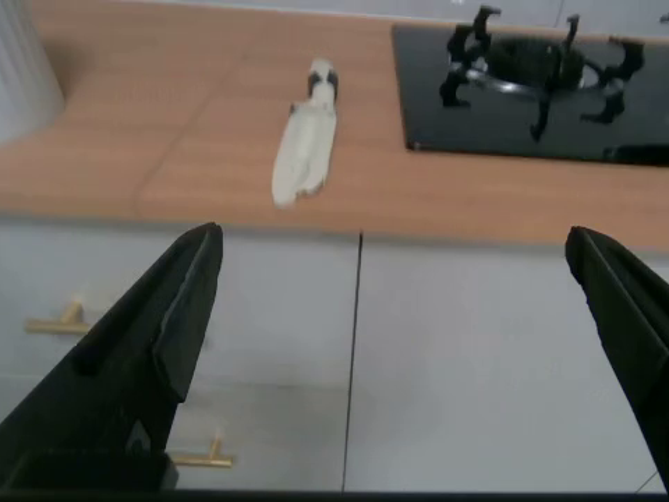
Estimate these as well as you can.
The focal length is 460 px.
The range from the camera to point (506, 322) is 36 cm.
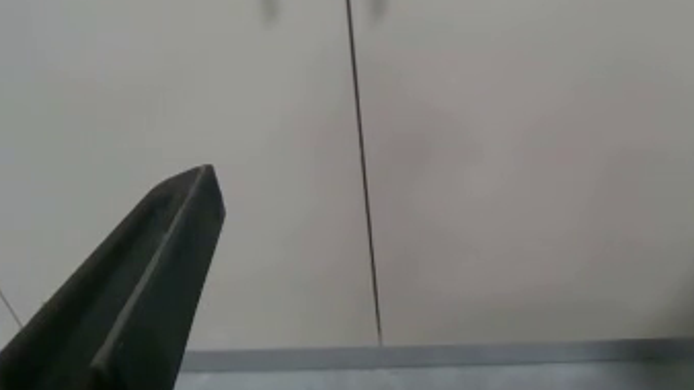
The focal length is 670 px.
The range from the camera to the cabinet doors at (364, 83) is 54 cm.
